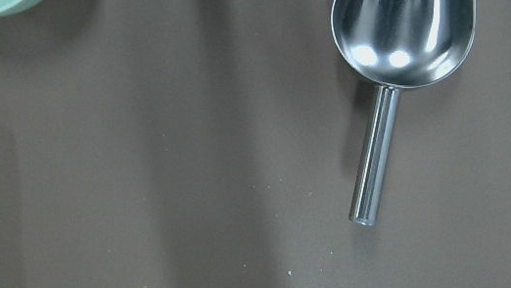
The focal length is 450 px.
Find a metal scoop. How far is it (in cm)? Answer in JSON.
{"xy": [404, 0], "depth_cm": 32.4}
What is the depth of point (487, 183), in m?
0.344
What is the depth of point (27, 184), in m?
0.377
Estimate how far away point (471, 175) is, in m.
0.345
